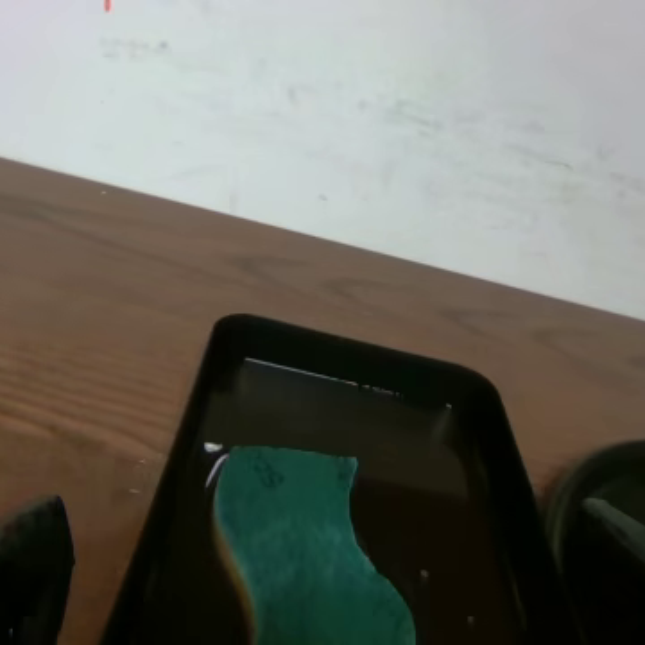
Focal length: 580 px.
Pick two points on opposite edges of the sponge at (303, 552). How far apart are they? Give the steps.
Actual size ≈ 5.8 cm
Edge pixels: (233, 578), (354, 535)
Size in pixels = √((354 − 233)² + (578 − 535)²) = 128 px
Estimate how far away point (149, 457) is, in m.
0.313
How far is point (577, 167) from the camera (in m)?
0.570
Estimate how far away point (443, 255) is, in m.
0.618
